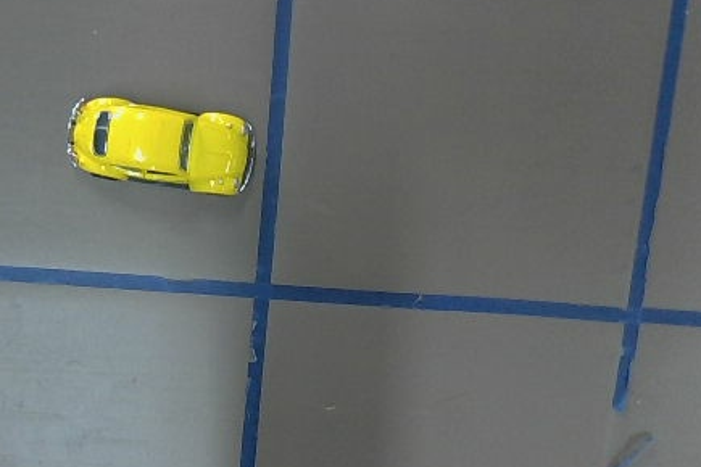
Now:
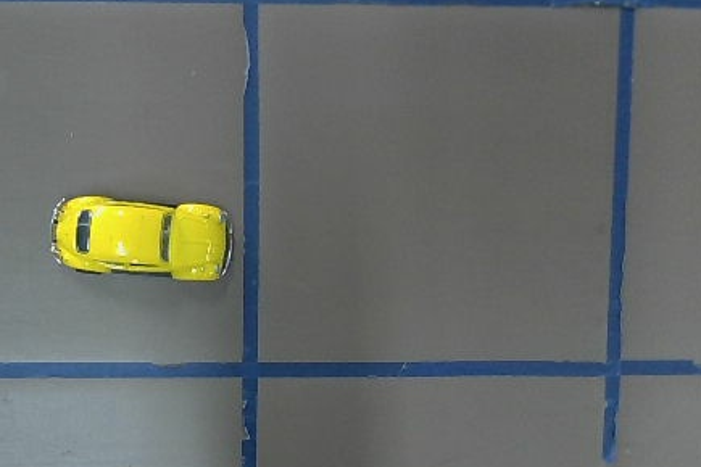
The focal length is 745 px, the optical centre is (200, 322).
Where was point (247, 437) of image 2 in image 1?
[254, 358]
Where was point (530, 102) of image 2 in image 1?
[577, 30]
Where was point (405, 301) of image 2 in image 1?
[427, 231]
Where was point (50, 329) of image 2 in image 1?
[62, 235]
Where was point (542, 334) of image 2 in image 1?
[564, 274]
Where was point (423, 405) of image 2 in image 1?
[435, 338]
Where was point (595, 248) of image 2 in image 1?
[629, 190]
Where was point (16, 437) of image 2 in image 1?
[22, 342]
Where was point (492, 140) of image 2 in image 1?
[533, 68]
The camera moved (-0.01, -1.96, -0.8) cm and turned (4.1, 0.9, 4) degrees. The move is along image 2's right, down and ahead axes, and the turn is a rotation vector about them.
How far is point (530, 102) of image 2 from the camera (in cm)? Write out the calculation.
Same point in image 1: (577, 30)
Lens distortion: small
Corrected for the turn = (577, 30) rotated by (-4.1, -0.9, -4) degrees = (534, 68)
Parallax in y = 68 - 102 = -34 px
Pixels from centre = 68 - 322 = -254 px
Depth = (focal length * move down - pixels from centre * move ahead) / parallax = (745 * (-1.96) - (-254) * (-0.8)) / (-34) = (-1460.2 - 203.2) / (-34) = -1663.4 / (-34) = 48.9 cm
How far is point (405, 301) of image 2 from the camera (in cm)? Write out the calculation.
Same point in image 1: (427, 231)
Lens distortion: small
Corrected for the turn = (427, 231) rotated by (-4.1, -0.9, -4) degrees = (408, 270)
Parallax in y = 270 - 301 = -31 px
Pixels from centre = 270 - 322 = -52 px
Depth = (focal length * move down - pixels from centre * move ahead) / parallax = (745 * (-1.96) - (-52) * (-0.8)) / (-31) = (-1460.2 - 41.6) / (-31) = -1501.8 / (-31) = 48.4 cm
